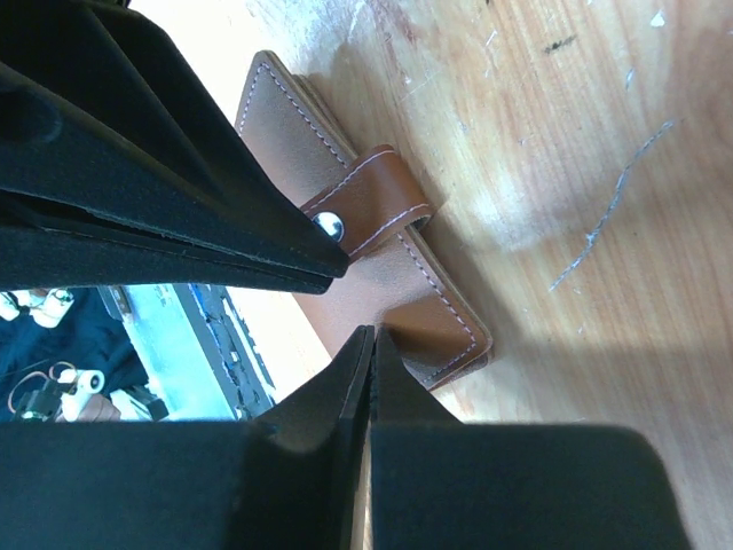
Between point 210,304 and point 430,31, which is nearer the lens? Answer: point 430,31
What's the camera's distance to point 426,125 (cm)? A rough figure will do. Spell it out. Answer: twelve centimetres
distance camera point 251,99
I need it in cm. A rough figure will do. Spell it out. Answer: sixteen centimetres
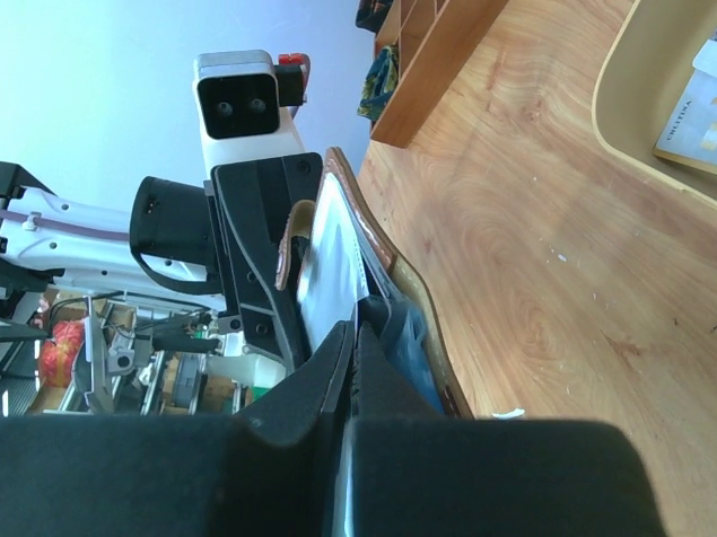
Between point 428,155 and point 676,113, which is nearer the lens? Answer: point 676,113
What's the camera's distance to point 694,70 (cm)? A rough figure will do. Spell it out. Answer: twenty-one centimetres
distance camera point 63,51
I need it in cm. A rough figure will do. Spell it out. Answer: seventy centimetres
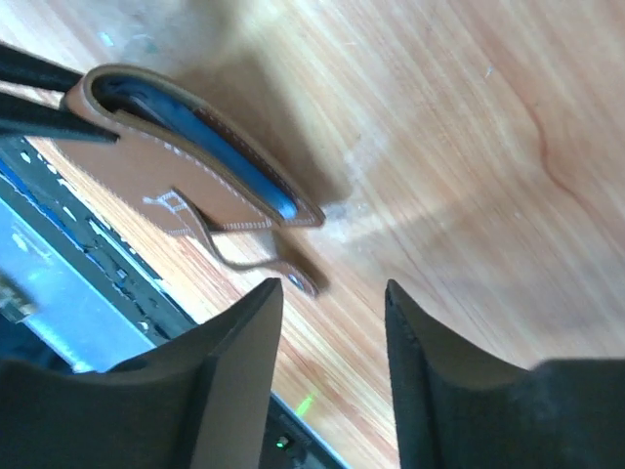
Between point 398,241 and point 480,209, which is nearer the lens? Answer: point 480,209
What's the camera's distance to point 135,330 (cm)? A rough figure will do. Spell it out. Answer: thirty-nine centimetres
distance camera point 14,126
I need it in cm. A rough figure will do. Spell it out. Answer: twelve centimetres
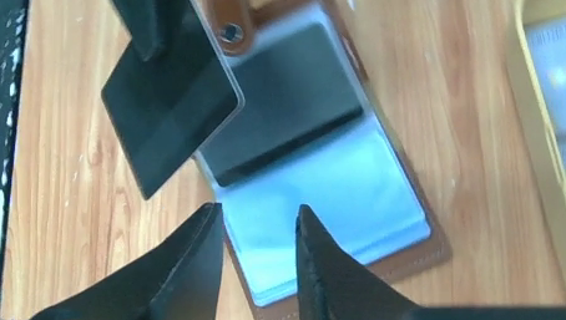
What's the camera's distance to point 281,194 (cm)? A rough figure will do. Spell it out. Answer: twenty-eight centimetres
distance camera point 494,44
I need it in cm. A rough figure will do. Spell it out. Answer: twenty-eight centimetres
